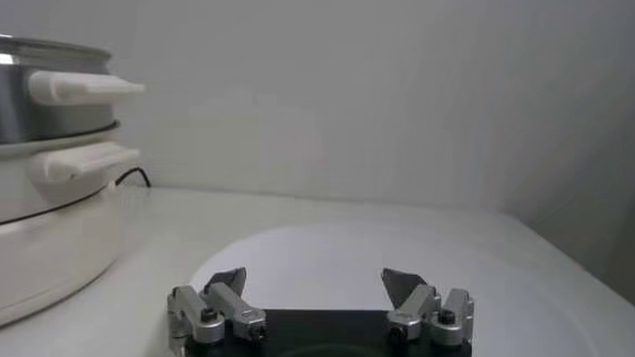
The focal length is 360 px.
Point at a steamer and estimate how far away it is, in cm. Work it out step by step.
Location: (21, 197)
Opposite edges: (46, 41), (46, 307)
Size in pixels = 307 − 41 = 266 px
Real size ≈ 21.7 cm
Depth = focal length × real size / size in pixels = 360 × 21.7 / 266 = 29.4 cm
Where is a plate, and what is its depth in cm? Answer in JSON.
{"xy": [557, 318], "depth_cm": 28.7}
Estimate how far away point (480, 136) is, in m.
0.578
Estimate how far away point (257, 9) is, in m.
0.560
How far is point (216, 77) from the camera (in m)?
0.599
